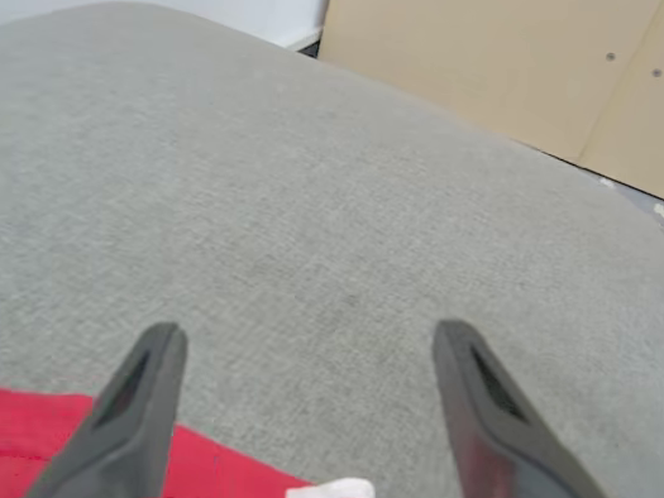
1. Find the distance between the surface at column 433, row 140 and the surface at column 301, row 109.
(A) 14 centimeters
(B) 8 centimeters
B
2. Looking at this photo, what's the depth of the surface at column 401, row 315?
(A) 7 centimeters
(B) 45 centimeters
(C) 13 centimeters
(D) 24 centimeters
D
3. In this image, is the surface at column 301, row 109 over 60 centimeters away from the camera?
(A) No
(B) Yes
A
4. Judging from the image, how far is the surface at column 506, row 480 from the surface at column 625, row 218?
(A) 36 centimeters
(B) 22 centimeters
A
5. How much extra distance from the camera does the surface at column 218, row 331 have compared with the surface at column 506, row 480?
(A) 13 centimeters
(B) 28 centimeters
A
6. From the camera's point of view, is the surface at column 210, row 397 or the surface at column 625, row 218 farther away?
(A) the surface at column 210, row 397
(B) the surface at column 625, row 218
B
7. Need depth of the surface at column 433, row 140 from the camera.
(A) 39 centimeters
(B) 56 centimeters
A
